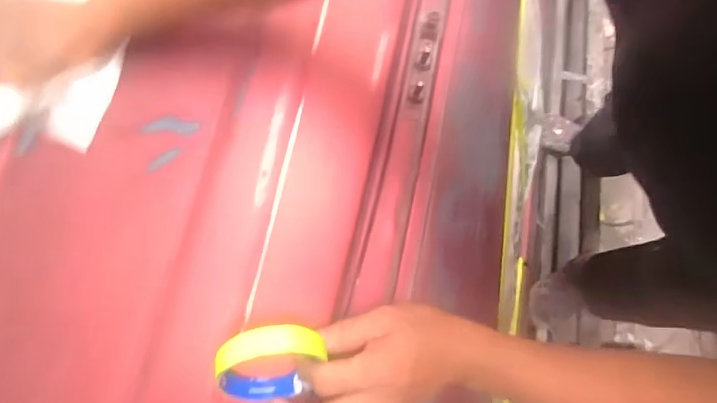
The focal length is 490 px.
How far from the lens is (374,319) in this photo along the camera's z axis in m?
0.397

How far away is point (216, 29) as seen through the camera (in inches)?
17.64

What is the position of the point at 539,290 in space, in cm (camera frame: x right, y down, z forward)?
(44.3, 21.6, 123.7)

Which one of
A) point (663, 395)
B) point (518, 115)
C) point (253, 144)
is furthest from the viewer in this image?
point (518, 115)

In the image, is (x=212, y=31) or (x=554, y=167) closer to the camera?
(x=212, y=31)

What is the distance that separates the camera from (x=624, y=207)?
206.0 cm

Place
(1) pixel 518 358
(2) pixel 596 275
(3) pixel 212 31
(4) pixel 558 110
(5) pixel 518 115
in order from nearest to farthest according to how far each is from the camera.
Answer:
(1) pixel 518 358 → (3) pixel 212 31 → (5) pixel 518 115 → (2) pixel 596 275 → (4) pixel 558 110

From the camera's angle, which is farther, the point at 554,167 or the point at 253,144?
the point at 554,167

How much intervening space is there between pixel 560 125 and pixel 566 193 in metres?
0.278

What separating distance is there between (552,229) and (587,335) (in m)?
0.492

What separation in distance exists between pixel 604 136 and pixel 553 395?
2.662 feet

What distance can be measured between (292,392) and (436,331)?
12.5 cm

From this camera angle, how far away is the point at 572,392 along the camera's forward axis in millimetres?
369

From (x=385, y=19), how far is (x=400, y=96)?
10.8 centimetres

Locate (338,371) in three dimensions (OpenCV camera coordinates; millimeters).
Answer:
(-15, 124, 370)

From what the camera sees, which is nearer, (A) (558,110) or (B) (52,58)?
(B) (52,58)

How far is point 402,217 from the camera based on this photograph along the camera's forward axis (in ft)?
1.705

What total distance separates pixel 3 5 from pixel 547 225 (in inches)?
50.02

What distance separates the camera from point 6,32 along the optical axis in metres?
0.406

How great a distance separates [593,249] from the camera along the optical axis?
1298mm

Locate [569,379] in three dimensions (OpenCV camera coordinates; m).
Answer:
(0.152, 0.128, 0.371)

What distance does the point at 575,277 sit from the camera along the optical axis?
3.947 ft

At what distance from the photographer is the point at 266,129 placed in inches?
19.40
